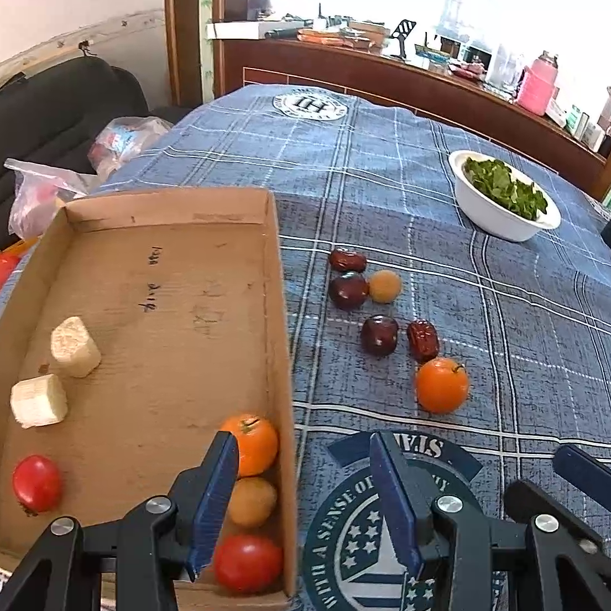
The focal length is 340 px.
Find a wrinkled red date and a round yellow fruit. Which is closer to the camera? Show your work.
Wrinkled red date: pixel (343, 261), depth: about 26.2 cm
Round yellow fruit: pixel (251, 506), depth: about 15.5 cm
Compare the depths: 15.5 < 26.2
Closer to the camera: round yellow fruit
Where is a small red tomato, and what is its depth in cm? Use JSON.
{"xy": [36, 476], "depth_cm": 13.7}
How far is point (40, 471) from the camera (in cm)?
14.0
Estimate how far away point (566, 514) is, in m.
0.062
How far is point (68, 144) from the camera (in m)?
0.709
